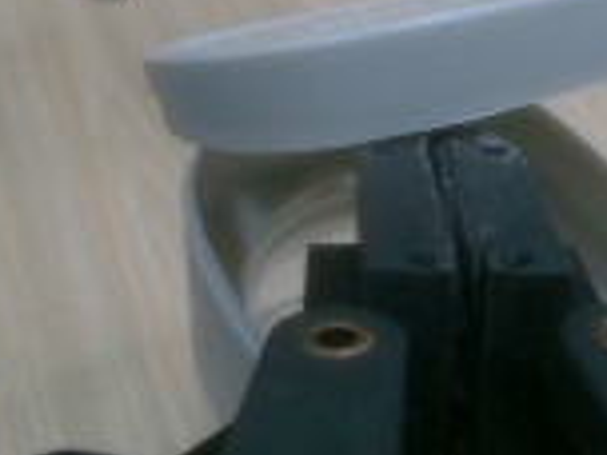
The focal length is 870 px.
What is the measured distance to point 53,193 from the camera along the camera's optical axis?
29.2 centimetres

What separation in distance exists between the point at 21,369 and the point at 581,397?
0.674 feet

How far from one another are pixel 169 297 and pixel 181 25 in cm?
14.3

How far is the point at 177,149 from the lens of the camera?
0.309 metres

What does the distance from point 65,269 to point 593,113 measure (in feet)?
0.655

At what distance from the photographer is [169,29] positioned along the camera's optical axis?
359 millimetres

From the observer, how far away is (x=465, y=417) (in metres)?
0.083

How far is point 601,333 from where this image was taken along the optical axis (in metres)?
0.070

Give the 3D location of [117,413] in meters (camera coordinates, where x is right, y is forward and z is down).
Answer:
(-0.048, 0.237, 0.048)

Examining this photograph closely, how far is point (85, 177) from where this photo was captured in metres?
0.298

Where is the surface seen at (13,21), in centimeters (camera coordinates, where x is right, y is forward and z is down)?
(-12.0, 36.1, -8.6)

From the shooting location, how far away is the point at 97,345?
251 millimetres

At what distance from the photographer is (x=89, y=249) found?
276 mm

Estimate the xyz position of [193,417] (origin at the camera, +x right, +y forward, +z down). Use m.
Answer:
(-0.028, 0.235, 0.049)

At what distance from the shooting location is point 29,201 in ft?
0.949
